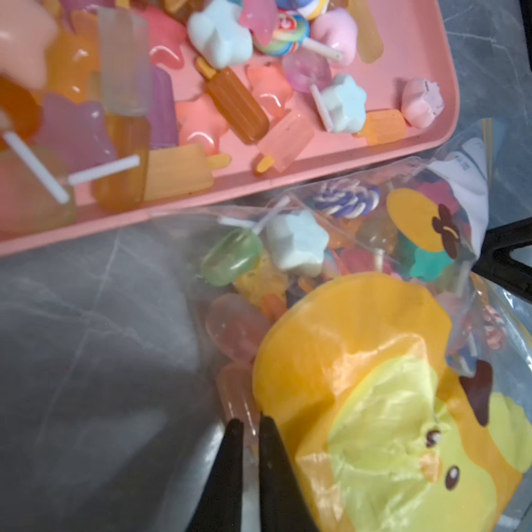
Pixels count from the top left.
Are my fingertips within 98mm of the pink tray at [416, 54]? no
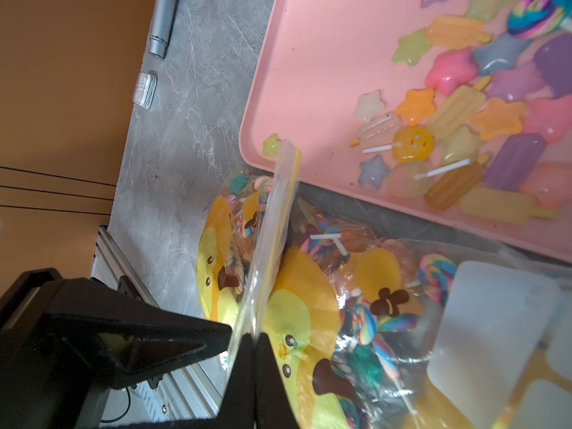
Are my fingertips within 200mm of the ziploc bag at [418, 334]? yes
